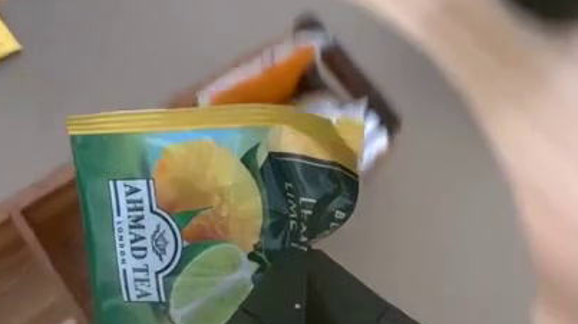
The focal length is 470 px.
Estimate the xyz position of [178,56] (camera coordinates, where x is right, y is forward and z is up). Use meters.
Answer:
(-0.066, 0.278, 0.063)

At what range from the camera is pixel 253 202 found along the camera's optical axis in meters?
0.109

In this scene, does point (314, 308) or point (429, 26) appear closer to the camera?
point (314, 308)

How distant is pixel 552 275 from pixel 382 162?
0.369ft

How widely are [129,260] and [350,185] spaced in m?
0.057

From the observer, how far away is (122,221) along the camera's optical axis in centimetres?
11.1

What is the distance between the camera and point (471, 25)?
1.031 ft

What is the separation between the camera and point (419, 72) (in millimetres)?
296

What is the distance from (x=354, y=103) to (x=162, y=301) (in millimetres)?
126

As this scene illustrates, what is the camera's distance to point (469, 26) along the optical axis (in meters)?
0.314

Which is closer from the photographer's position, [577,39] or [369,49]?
[369,49]

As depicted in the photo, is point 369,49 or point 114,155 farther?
point 369,49

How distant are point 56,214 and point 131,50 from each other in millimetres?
113

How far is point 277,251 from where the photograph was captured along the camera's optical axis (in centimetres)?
10.9

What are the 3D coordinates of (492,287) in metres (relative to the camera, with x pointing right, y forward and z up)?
(0.110, 0.256, -0.069)

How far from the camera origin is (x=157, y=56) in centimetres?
27.6

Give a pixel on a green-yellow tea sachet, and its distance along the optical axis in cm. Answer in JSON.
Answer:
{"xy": [211, 222], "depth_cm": 10.9}

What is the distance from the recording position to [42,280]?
0.718ft
